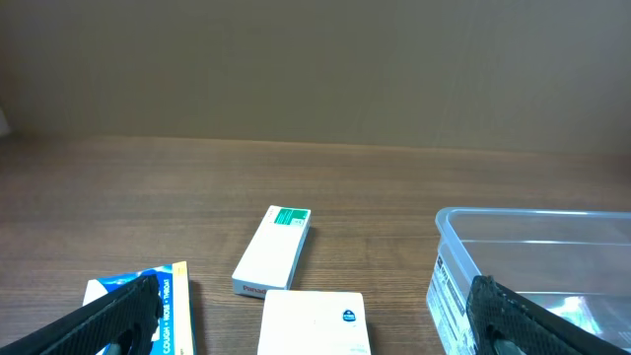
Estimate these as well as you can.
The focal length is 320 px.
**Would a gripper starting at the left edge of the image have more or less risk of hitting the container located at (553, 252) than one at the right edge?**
less

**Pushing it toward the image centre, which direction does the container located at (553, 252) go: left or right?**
left

